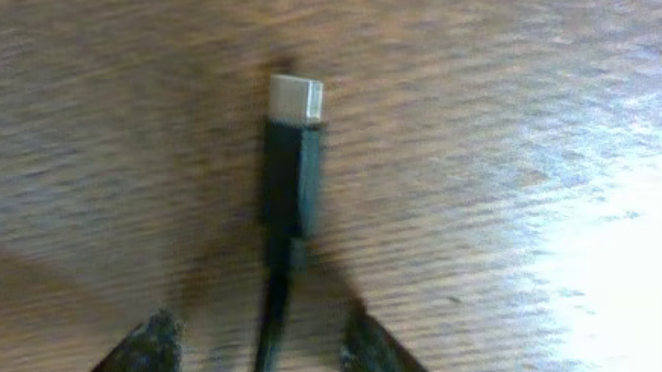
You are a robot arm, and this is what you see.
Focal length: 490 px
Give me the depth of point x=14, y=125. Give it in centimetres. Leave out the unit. 8.4
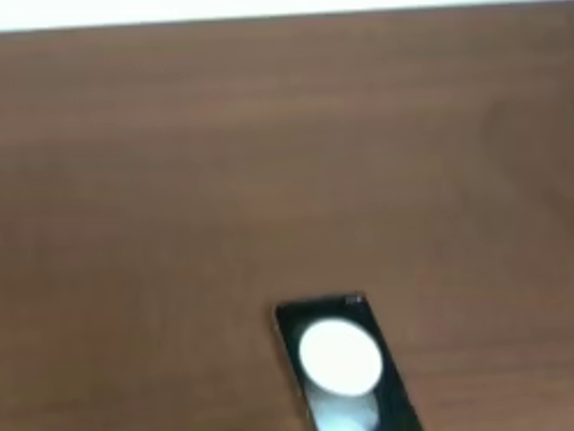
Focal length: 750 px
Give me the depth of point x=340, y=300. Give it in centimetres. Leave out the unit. 55.5
